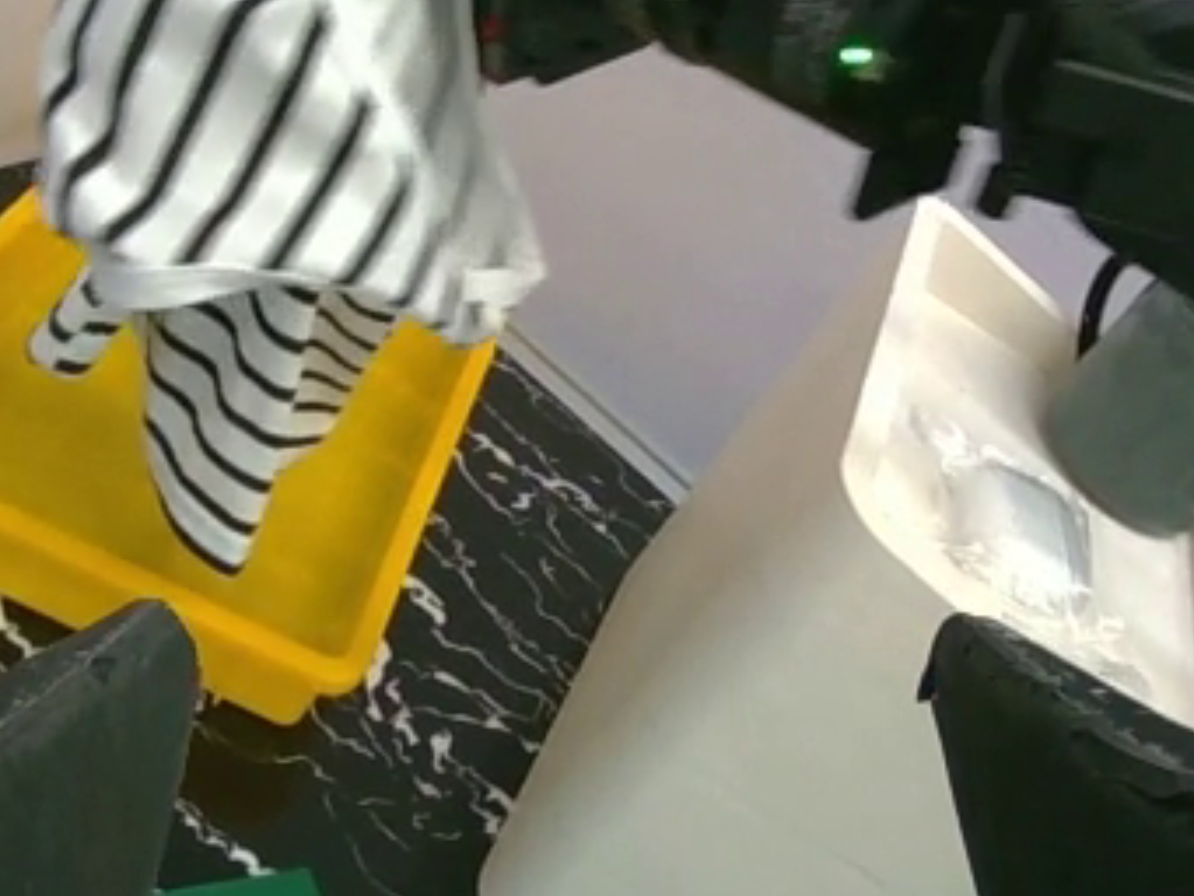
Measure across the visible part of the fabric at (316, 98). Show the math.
Physical size ≈ 11.3 cm
Edges: (42, 81), (482, 109)
Apparent size = √((482 - 42)² + (109 - 81)²) = 441 px
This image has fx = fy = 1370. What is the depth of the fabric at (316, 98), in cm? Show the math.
Depth = focal length × physical size / apparent size = 1370 × 11.3 / 441 = 35.1 cm
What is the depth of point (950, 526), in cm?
49.6
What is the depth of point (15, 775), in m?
0.10
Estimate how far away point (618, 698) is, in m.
0.56
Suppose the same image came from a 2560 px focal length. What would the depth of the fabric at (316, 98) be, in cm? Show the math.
Depth = focal length × physical size / apparent size = 2560 × 11.3 / 441 = 65.6 cm
